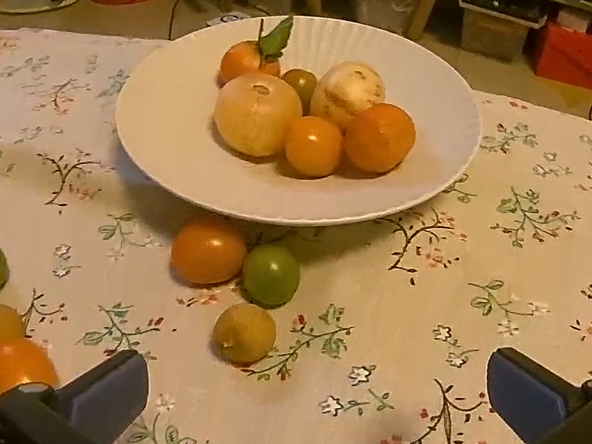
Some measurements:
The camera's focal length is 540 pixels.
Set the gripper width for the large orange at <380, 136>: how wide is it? Around 3.9 centimeters across.
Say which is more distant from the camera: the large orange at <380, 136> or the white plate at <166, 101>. That's the white plate.
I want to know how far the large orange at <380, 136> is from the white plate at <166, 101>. It comes to 13.5 centimeters.
